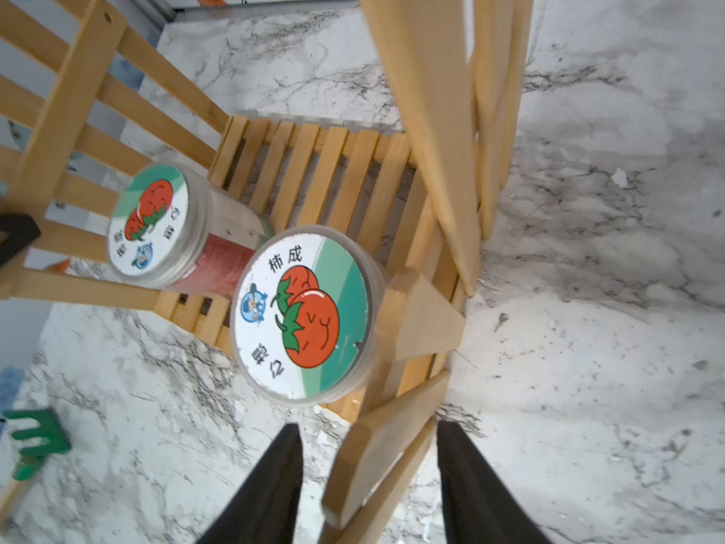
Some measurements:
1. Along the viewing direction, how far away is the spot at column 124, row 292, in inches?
The depth is 10.4 inches.
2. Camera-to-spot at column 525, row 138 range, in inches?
Somewhere near 9.1 inches.
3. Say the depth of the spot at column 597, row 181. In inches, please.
It's roughly 8.2 inches from the lens.
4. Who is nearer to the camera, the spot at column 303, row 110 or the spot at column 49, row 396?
The spot at column 303, row 110 is closer.
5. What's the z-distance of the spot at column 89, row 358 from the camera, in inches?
Close to 14.4 inches.
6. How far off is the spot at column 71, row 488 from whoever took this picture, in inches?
The depth is 13.1 inches.
